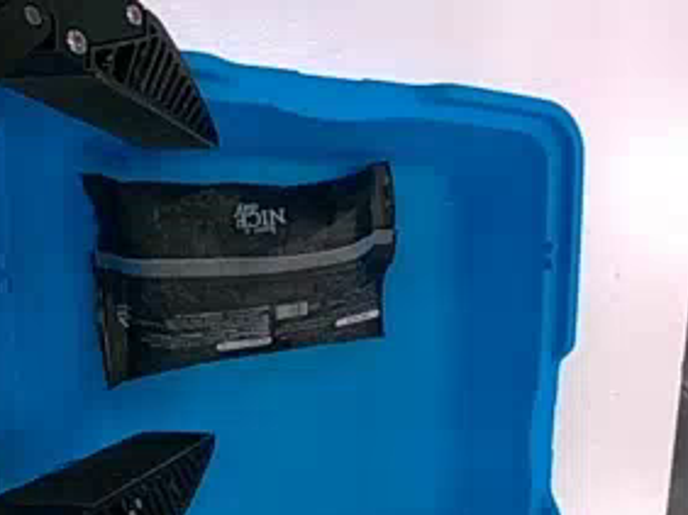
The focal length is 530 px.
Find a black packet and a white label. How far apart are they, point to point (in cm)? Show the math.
Black packet: pixel (242, 267), depth ≈ 23.2 cm
White label: pixel (367, 316), depth ≈ 27.0 cm
Difference across the image ≈ 5.7 cm
Depth difference = 27.0 − 23.2 = 3.8 cm
Distance = √(difference across the image² + depth difference²) = √(5.7² + 3.8²) = 6.9 cm
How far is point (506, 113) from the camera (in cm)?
23.3
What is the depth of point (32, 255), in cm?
21.3
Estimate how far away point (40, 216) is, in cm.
21.3
